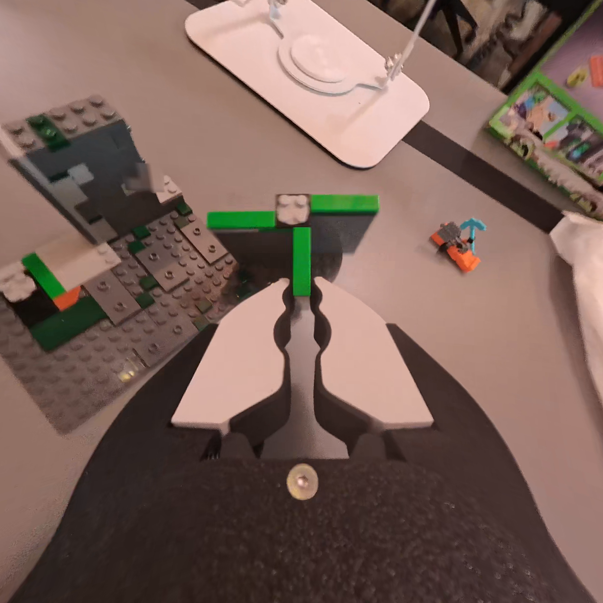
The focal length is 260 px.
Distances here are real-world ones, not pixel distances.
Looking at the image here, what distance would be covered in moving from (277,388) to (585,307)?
0.30 meters

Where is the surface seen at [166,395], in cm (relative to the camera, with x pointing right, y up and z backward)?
(-3.6, -2.5, -7.0)

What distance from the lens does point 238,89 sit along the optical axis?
237mm

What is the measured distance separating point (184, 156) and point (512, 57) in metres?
2.85

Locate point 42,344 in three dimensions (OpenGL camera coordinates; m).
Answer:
(-0.140, -0.023, -0.143)

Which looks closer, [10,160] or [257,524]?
[257,524]

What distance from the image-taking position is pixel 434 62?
0.33 meters

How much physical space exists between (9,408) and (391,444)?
0.607ft

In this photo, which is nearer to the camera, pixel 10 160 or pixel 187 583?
pixel 187 583

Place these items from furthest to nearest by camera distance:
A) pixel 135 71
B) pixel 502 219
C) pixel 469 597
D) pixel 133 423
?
1. pixel 502 219
2. pixel 135 71
3. pixel 133 423
4. pixel 469 597

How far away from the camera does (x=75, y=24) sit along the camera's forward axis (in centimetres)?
21.7

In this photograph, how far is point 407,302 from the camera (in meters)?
0.21

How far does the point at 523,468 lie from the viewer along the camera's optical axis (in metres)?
0.19

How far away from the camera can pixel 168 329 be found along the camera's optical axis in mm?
162

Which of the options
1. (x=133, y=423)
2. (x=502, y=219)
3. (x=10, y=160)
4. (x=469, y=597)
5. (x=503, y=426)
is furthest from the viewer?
(x=502, y=219)

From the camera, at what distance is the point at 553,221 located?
284 millimetres

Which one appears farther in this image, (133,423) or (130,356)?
(130,356)

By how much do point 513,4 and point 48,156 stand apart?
3.73 m

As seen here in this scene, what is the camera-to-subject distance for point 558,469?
19.5 cm

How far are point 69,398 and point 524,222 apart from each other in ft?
1.32

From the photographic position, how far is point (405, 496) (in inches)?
1.89

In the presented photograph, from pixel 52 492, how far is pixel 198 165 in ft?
0.71

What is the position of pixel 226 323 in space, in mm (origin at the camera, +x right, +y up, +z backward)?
(-27, -8, -96)
